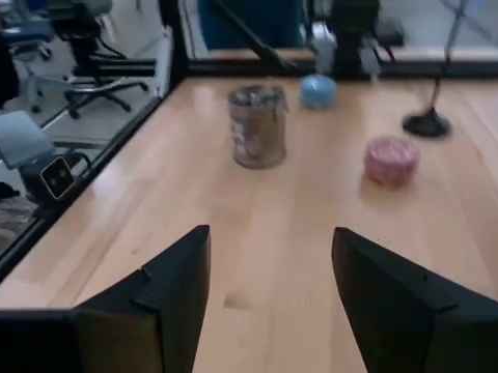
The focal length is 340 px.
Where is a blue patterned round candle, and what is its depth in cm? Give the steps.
Pixel: (317, 84)
Edges: (300, 92), (336, 92)
Apparent size = 336 - 300 = 36 px
Actual size ~ 6.2 cm
Distance from the camera = focal length * actual size / apparent size = 340 * 6.2 / 36 = 58.6 cm
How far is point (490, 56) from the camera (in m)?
0.679
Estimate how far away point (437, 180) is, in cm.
41.8
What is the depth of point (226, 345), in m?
0.277
